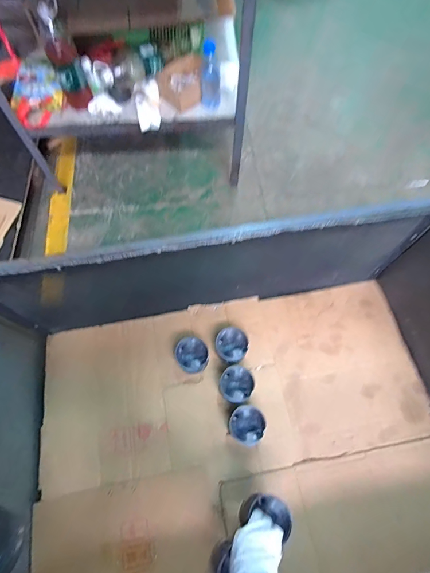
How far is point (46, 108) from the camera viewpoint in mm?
1248

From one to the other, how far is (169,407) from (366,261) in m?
0.665

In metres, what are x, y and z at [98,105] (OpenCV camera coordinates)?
(-0.436, -0.680, 1.221)

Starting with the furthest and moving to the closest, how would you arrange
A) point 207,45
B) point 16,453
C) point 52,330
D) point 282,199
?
point 282,199 > point 207,45 > point 52,330 > point 16,453

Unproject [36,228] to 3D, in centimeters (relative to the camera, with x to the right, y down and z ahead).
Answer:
(-81.0, -26.4, 147.3)

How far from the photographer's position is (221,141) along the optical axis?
1.637 m

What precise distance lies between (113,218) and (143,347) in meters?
0.762

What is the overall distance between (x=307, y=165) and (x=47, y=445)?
60.27 inches

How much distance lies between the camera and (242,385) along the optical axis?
33.08 inches

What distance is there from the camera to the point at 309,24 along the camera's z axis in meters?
1.918

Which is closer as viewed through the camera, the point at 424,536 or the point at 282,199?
the point at 424,536

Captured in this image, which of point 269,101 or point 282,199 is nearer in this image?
point 282,199

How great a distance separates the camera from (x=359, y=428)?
2.782 feet

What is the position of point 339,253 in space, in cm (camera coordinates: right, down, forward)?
(31.2, -8.2, 81.2)

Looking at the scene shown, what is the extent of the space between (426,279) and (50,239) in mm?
1398

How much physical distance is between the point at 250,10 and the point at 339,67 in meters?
1.116

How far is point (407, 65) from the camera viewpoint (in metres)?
1.775

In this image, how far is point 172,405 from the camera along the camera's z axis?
34.30 inches

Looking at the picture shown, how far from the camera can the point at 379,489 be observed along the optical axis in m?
0.787

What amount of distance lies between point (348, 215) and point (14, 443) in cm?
89.7

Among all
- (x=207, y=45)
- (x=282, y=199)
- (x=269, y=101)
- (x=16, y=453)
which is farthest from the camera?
(x=269, y=101)

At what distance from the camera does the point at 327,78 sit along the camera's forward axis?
1742mm

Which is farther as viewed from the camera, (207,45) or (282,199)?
(282,199)
